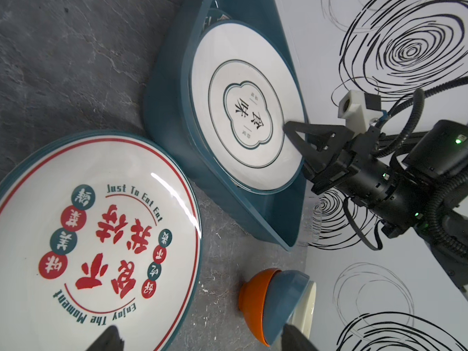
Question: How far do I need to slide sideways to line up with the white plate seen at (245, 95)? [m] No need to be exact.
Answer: 0.06 to the right

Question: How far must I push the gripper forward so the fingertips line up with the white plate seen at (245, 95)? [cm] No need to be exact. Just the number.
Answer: 27

